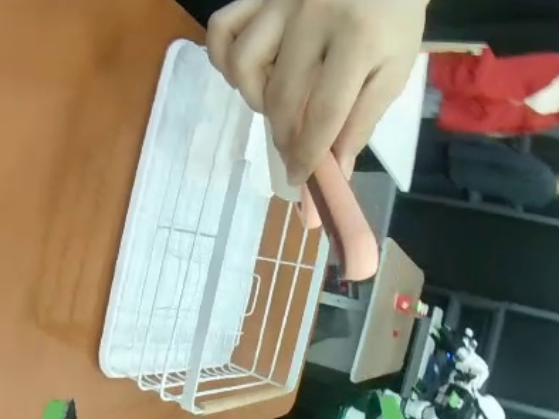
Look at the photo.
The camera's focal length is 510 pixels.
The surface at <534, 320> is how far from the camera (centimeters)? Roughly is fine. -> 427 centimeters
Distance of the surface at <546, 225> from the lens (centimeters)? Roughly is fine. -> 438 centimeters
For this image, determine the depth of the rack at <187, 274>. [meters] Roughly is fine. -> 0.70 meters
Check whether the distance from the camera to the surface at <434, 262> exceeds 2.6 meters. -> yes
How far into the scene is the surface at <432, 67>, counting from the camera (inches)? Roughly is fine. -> 95 inches
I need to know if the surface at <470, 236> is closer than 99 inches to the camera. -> no
